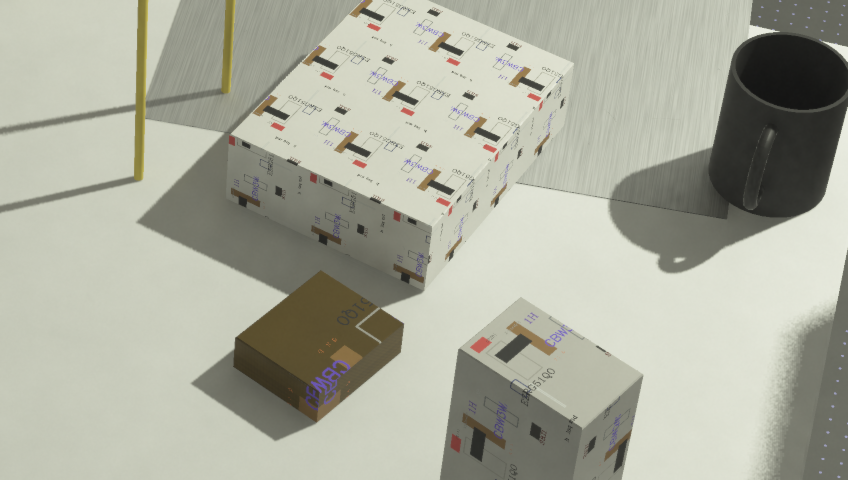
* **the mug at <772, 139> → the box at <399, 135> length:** 0.26 m
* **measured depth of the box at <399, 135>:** 1.95 m
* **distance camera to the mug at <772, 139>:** 1.95 m
